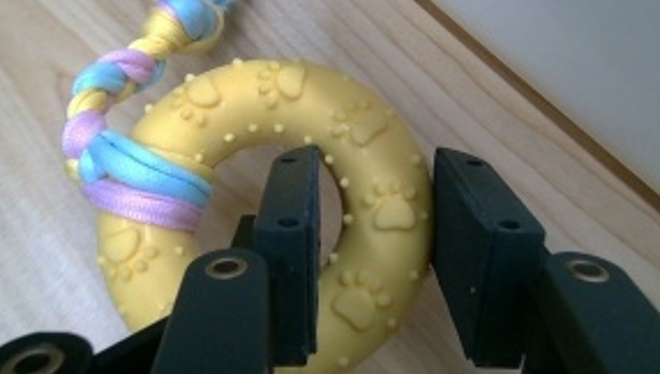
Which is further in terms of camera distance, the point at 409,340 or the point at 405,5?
the point at 405,5

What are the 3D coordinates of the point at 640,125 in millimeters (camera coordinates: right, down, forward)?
(72, -14, 114)

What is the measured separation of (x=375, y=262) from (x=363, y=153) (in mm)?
22

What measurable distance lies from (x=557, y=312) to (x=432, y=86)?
9.4 cm

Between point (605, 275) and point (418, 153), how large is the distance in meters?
0.045

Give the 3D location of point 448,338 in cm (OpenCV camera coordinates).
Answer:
(3.0, 3.8, 12.6)

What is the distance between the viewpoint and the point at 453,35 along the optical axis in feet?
0.505

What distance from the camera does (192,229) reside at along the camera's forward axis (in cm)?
10.3

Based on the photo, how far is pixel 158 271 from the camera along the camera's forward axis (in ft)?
0.320

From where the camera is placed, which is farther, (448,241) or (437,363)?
(437,363)

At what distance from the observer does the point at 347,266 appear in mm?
97

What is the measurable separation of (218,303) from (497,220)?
4.4cm

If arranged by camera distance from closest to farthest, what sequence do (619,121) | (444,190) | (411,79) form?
1. (444,190)
2. (619,121)
3. (411,79)

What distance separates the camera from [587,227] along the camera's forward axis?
0.134 meters

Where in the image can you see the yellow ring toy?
(386, 208)

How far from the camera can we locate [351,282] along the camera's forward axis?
96 mm

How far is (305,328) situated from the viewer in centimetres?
8.0

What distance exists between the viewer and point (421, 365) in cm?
12.4
